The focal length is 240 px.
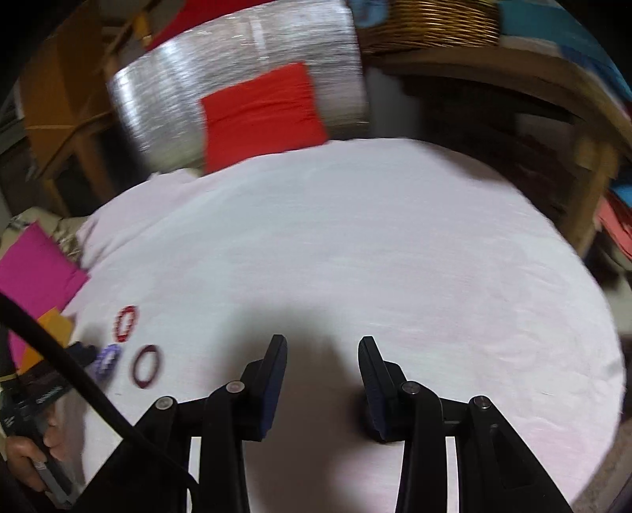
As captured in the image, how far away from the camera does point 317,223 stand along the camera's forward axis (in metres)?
0.313

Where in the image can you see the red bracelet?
(126, 322)

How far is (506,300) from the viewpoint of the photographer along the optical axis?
18.5cm

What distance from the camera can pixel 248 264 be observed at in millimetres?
283

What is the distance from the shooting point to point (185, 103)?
65.4 cm

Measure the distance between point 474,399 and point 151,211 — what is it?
0.678 metres

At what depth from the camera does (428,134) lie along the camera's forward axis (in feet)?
2.659

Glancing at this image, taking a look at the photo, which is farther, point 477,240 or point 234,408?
point 477,240

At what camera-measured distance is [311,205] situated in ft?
1.142

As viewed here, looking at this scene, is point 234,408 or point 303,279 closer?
point 234,408

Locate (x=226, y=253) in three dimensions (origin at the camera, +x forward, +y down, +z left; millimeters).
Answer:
(309, -33, 125)

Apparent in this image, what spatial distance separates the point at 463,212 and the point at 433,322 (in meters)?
0.186

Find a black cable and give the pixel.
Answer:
[79,379]

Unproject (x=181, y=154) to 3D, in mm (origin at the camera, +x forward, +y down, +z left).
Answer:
(819, -528, 592)

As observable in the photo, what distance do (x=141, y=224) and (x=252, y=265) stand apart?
440 millimetres

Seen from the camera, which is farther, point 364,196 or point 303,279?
point 364,196

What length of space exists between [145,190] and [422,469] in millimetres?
759

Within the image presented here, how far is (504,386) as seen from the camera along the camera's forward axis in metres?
0.136

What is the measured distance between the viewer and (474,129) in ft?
1.857
